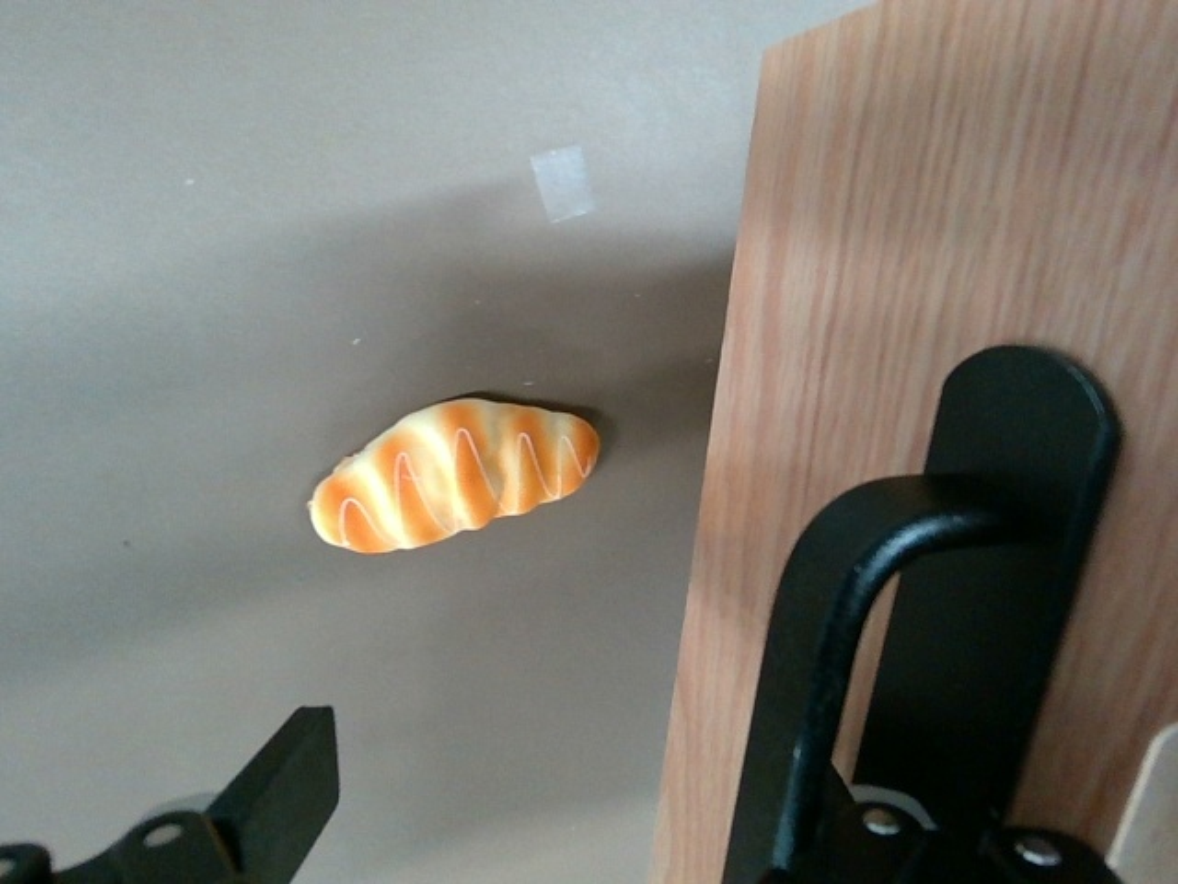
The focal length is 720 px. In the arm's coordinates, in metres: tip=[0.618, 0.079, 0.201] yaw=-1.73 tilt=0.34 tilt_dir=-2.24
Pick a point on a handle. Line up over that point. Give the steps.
Handle: at (866, 608)
Where the gripper would land: (451, 453)
Offset right in the image ≈ 0.035 m
Offset up in the image ≈ 0.047 m (measured in the arm's xy plane; from this camera angle, the point appears below the landing spot)
Image right, in the arm's axes = (cos(yaw), sin(yaw)) = (cos(-1.73), sin(-1.73)) = (-0.159, -0.987)
Image up, in the arm's axes = (-sin(yaw), cos(yaw)) = (0.987, -0.159)
Move = offset right × image right + offset up × image up = 0.035 × (-0.159, -0.987) + 0.047 × (0.987, -0.159) = (0.041, -0.042) m
Target = tip + move = (0.618, 0.079) + (0.041, -0.042) = (0.659, 0.037) m
Length of the move = √(0.041² + (-0.042)²) = 0.059 m
Lined up before moving (within 0.02 m)? 0.059 ≥ 0.02, so no
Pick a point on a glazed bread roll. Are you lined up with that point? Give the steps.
Glazed bread roll: at (455, 476)
Where the gripper would land: (451, 453)
Offset right in the image ≈ 0.002 m
Offset up in the image ≈ -0.010 m
Image right, in the arm's axes = (cos(yaw), sin(yaw)) = (cos(-1.73), sin(-1.73)) = (-0.159, -0.987)
Image up, in the arm's axes = (-sin(yaw), cos(yaw)) = (0.987, -0.159)
Move = offset right × image right + offset up × image up = 0.002 × (-0.159, -0.987) + (-0.010) × (0.987, -0.159) = (-0.010, 0.000) m
Target = tip + move = (0.618, 0.079) + (-0.010, 0.000) = (0.608, 0.079) m
Length of the move = √((-0.010)² + 0.000²) = 0.010 m
Lined up (within 0.02 m)? 0.010 < 0.02, so yes
